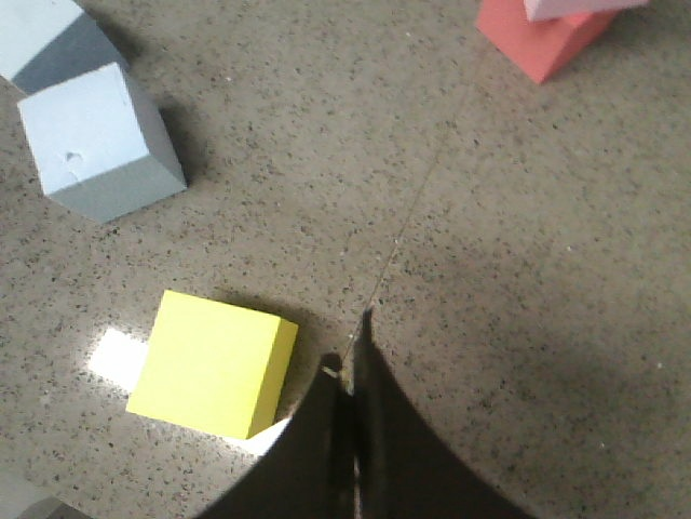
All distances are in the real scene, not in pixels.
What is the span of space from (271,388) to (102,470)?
11.7 cm

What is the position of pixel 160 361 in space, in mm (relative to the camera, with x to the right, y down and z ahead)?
(-87, 55, 256)

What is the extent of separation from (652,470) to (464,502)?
291 millimetres

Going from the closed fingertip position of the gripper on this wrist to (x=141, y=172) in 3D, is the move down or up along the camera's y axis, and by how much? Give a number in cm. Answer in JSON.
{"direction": "up", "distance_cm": 7.3}

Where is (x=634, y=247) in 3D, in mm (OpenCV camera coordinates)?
(174, 0, 320)

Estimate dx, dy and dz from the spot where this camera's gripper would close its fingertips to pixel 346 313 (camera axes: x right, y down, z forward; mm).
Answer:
(-1, 8, 202)

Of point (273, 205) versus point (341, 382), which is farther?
point (273, 205)

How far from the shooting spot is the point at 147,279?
12.95 inches

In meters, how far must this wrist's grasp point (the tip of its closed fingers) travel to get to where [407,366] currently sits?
0.200

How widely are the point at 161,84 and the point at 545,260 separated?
27.1cm

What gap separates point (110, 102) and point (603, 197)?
11.44 inches

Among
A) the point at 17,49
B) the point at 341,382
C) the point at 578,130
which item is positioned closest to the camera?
the point at 341,382

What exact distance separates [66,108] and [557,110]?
0.291 m

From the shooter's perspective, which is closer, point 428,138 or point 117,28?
point 428,138

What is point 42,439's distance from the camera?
0.311 metres

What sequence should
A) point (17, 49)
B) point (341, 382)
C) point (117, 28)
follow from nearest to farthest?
point (341, 382), point (17, 49), point (117, 28)

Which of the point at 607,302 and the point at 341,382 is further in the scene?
the point at 607,302

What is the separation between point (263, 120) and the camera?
349mm

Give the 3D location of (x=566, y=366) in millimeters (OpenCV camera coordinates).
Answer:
(128, 68, 306)

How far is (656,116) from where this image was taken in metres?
0.338

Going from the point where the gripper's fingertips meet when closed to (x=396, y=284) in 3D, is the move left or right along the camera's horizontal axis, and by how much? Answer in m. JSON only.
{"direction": "right", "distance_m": 0.030}

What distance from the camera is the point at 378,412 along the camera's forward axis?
0.284 feet

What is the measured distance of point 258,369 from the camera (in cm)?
25.3

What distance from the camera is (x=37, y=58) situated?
0.298 metres

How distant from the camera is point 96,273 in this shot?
13.06 inches

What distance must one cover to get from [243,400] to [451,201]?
17.2 centimetres

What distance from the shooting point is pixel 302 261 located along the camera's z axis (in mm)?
327
